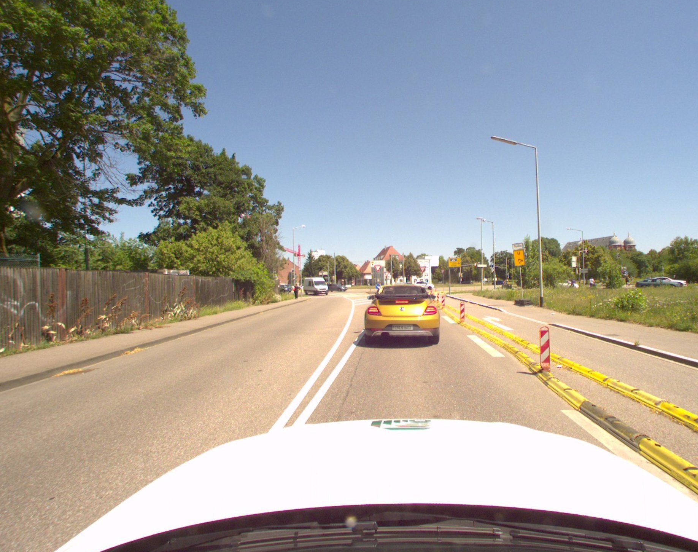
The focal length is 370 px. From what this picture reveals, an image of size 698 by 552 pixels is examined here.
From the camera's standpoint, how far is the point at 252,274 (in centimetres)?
2882

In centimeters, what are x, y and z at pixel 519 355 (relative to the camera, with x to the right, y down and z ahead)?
(332, 152, 677)

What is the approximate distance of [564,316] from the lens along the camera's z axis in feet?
45.6

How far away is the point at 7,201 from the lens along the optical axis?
19.3 metres

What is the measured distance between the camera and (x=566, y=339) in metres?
8.67

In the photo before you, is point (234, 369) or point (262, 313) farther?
point (262, 313)

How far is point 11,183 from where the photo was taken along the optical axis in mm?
19815

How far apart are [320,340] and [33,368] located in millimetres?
5736

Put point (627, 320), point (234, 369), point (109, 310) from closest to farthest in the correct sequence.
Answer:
point (234, 369), point (627, 320), point (109, 310)

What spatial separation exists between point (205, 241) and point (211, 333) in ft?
60.3

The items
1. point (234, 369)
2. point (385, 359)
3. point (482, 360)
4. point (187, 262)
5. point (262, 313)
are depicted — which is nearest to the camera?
point (482, 360)

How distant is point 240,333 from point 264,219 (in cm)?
2595

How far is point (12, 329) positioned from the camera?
395 inches

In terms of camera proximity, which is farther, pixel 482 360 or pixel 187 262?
pixel 187 262

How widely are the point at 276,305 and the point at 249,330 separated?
14.7 metres

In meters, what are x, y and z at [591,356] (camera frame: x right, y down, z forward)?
(4.74, 1.55, 6.63)

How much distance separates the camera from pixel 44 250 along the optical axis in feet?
118

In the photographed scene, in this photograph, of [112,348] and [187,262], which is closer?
[112,348]

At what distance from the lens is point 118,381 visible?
701cm

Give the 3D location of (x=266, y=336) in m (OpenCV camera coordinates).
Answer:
(-2.40, 1.81, 11.52)

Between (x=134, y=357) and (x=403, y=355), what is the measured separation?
21.2 feet

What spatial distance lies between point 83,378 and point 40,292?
492cm

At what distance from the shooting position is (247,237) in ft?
122
